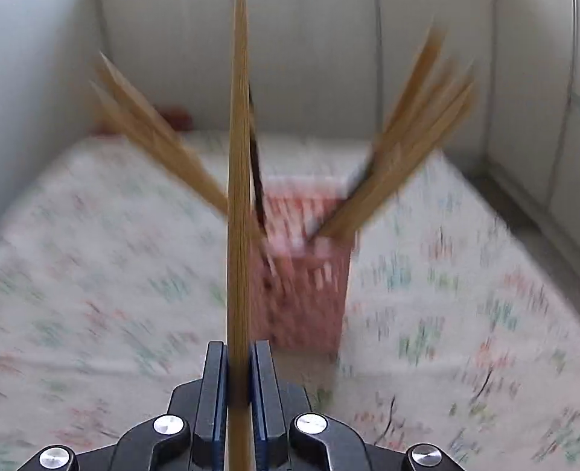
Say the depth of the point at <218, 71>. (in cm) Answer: Approx. 98.5 centimeters
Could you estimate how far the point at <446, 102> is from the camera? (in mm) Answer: Approx. 124 millimeters
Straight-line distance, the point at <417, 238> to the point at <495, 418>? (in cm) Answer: Approx. 21.0 centimeters
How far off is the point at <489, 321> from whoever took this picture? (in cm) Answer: Approx. 27.5 centimeters
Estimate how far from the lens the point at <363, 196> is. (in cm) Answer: Approx. 17.5 centimeters
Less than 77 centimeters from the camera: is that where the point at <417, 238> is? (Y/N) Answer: Y
